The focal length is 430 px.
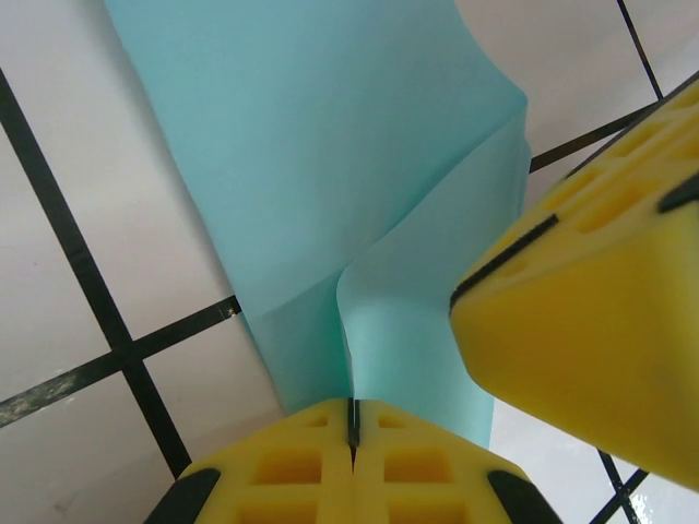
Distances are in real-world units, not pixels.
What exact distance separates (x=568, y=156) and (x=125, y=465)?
14.6cm

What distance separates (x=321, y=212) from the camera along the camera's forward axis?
0.10 meters

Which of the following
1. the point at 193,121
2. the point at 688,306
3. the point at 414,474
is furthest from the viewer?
the point at 193,121

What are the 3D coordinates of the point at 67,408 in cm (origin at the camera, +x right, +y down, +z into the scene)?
(-5.0, 2.6, 7.7)

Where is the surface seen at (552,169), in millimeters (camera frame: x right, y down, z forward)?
(64, -30, 135)

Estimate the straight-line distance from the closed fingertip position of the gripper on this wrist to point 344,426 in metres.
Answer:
0.02

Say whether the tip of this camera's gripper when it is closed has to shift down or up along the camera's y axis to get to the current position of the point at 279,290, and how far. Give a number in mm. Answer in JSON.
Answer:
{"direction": "up", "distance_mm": 28}

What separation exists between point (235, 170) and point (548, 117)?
103 mm

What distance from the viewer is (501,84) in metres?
0.13

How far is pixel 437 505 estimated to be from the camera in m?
0.06

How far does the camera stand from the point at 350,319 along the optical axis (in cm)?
9.9

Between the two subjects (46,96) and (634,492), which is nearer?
(46,96)

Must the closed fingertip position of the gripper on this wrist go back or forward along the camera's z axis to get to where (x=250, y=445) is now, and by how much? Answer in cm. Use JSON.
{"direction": "back", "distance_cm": 2.2}

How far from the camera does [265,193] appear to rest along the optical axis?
0.10 m

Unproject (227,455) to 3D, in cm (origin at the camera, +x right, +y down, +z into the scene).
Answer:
(-1.9, 3.0, 6.8)

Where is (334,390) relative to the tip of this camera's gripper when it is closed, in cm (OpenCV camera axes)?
(-0.4, -0.6, 0.2)

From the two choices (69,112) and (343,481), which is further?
(69,112)

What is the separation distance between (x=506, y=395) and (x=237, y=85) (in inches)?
3.32

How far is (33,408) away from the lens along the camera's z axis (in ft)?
0.24

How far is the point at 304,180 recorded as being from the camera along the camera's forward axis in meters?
0.10

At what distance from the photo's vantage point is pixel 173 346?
8.5 centimetres

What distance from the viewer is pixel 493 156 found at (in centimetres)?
12.4

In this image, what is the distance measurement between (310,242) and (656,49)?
0.549ft

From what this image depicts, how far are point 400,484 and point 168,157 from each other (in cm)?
7.5

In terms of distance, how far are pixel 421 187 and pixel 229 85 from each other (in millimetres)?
53

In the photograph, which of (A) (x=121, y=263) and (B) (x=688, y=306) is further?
(A) (x=121, y=263)

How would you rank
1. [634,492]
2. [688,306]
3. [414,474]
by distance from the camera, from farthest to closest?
[634,492] → [414,474] → [688,306]
